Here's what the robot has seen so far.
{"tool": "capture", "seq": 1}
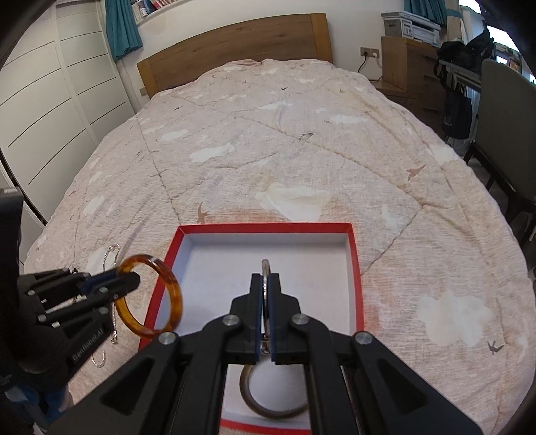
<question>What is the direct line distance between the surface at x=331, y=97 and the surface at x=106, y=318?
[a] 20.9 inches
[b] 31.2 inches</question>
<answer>b</answer>
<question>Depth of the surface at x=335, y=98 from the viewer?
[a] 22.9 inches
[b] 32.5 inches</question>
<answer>a</answer>
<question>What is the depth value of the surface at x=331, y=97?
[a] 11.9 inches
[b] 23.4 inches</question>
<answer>b</answer>
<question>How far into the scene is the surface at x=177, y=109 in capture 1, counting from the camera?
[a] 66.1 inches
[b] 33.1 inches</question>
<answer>b</answer>
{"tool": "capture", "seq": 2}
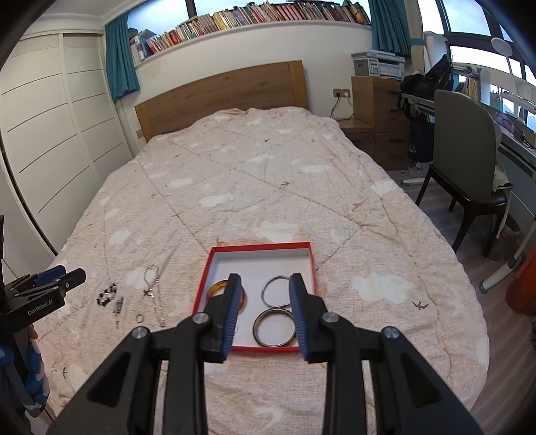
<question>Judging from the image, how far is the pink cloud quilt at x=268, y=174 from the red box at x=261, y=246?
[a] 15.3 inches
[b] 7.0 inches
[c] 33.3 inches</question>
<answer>a</answer>
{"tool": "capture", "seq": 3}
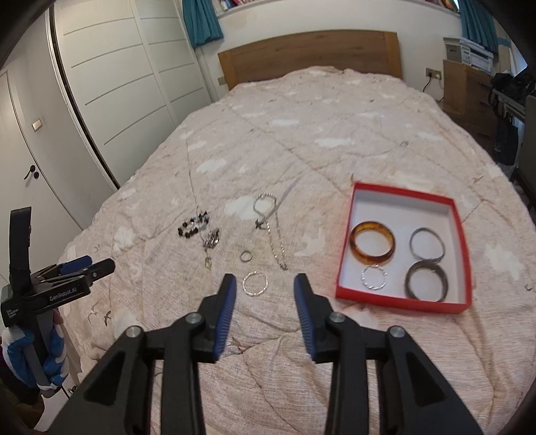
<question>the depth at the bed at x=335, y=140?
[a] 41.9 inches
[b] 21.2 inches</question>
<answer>b</answer>
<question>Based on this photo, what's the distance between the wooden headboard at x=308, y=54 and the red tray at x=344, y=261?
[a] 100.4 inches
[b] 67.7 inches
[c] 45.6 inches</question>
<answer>b</answer>
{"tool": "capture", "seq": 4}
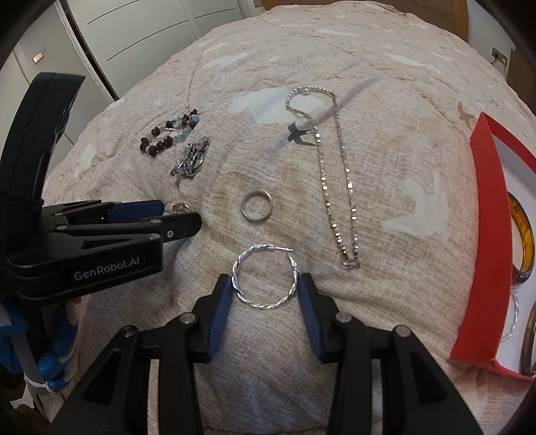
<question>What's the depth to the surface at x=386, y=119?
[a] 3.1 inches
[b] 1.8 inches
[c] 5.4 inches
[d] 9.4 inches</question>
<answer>c</answer>
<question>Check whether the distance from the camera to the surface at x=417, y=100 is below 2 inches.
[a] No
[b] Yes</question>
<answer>a</answer>
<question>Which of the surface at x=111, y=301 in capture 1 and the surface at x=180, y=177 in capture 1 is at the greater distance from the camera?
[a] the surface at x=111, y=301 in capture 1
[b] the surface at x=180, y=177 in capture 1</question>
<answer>b</answer>
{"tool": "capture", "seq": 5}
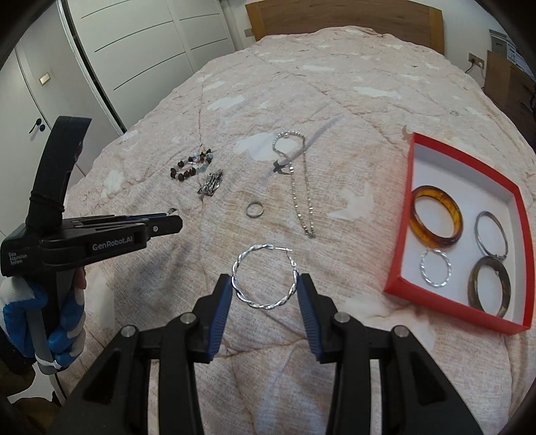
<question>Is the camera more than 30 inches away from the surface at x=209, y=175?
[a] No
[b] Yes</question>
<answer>a</answer>
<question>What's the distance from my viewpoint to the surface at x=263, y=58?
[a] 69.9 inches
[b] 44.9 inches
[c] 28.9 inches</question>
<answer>c</answer>
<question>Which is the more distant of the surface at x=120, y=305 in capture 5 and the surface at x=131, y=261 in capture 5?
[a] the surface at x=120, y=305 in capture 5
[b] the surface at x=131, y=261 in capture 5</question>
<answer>b</answer>
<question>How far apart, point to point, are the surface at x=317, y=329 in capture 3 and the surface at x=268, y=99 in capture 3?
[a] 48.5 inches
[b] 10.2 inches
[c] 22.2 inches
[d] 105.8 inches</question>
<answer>a</answer>
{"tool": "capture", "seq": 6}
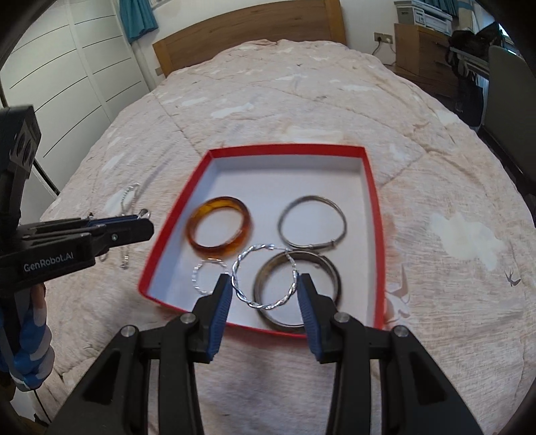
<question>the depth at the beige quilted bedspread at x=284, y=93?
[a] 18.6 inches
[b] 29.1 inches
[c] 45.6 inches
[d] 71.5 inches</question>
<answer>a</answer>
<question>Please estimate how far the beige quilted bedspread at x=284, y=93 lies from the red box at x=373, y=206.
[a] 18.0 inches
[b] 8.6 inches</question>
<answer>a</answer>
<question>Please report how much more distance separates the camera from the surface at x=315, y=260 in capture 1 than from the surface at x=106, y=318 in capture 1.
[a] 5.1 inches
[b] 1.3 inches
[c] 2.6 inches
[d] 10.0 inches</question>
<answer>a</answer>
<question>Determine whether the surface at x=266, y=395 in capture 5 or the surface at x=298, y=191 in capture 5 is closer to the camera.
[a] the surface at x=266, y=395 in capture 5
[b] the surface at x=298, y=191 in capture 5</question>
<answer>a</answer>
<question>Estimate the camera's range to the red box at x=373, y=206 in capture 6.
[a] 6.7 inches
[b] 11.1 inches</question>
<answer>a</answer>
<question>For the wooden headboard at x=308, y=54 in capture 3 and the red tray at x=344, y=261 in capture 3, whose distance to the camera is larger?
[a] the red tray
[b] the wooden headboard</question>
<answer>b</answer>
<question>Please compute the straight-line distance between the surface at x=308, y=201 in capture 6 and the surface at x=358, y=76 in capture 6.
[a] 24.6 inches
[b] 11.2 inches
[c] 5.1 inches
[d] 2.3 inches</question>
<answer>a</answer>
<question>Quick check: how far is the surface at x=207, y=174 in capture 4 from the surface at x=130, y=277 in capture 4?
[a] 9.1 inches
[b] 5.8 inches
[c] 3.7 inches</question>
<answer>c</answer>
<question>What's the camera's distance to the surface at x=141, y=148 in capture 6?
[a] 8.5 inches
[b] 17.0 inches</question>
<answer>b</answer>
